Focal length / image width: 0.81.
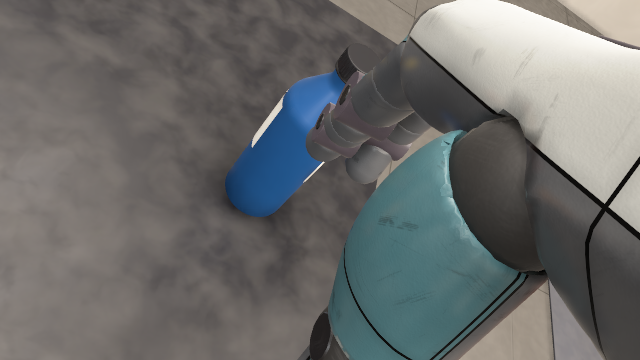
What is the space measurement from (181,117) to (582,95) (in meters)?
0.516

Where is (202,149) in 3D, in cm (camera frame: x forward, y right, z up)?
(55.4, -12.5, 3.2)

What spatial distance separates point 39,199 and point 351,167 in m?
0.317

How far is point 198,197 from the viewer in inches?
20.61

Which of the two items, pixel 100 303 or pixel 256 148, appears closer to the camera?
pixel 100 303

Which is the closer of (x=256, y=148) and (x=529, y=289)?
(x=529, y=289)

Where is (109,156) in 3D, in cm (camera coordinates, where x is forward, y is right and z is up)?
(49.7, -20.1, 2.2)

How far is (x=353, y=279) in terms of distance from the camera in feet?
0.370

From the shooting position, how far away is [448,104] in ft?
0.394

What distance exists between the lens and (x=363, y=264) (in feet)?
0.360

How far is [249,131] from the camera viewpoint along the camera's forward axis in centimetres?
59.8

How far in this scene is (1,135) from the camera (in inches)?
17.97

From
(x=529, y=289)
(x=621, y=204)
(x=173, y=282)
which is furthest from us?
(x=173, y=282)

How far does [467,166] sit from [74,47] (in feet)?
1.767

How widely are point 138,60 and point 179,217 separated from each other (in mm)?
190

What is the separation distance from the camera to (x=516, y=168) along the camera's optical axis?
90 mm

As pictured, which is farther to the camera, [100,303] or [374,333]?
[100,303]

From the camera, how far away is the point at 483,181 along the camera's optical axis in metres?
0.093

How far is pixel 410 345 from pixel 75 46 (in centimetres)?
53.6

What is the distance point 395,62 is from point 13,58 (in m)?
0.464

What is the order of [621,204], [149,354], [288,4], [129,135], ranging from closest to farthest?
[621,204]
[149,354]
[129,135]
[288,4]

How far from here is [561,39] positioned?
0.324ft

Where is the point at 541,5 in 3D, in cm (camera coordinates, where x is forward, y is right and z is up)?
(352.0, 149.4, 117.7)
